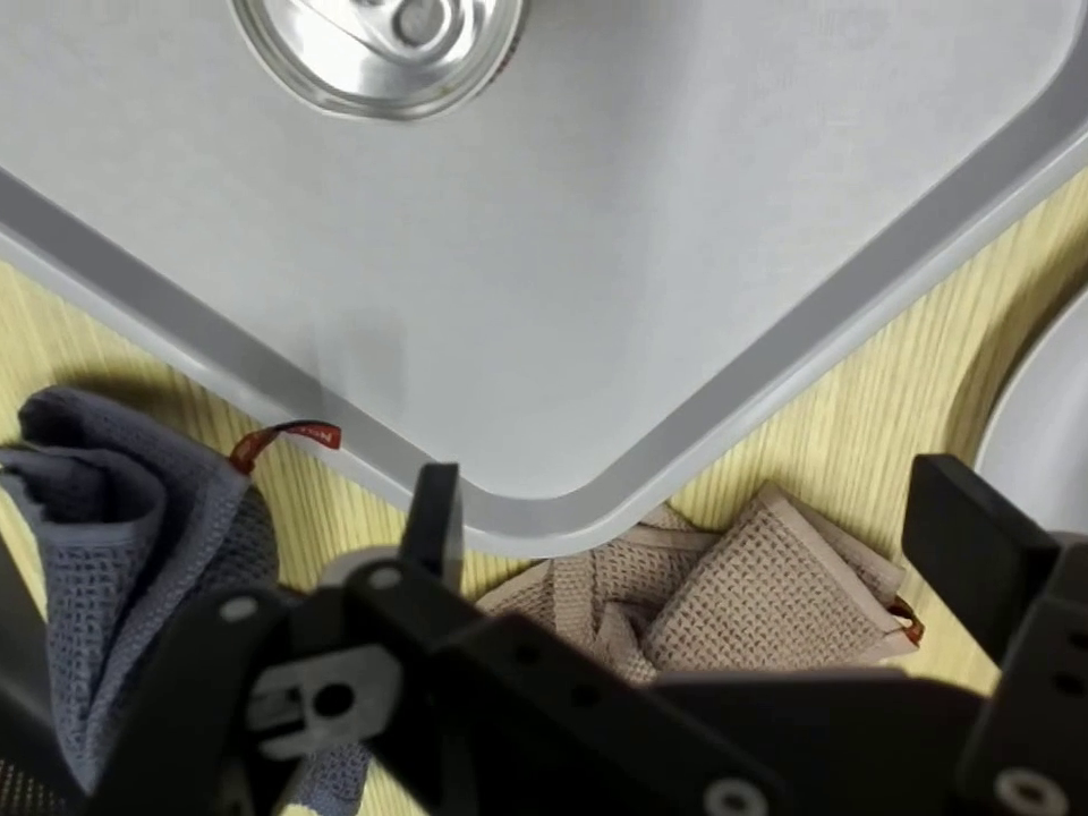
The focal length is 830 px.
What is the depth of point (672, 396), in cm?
31.4
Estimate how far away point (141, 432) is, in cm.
30.3
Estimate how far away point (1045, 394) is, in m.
0.304
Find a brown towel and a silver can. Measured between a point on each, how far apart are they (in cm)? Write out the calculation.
Brown towel: at (765, 596), depth ~ 32.6 cm
Silver can: at (392, 60), depth ~ 15.3 cm
Gap in the image plane ~ 18.4 cm
Depth gap = 32.6 - 15.3 = 17.3 cm
Straight-line distance = sqrt(gap in the image plane**2 + depth gap**2) = sqrt(18.4**2 + 17.3**2) = 25.3 cm
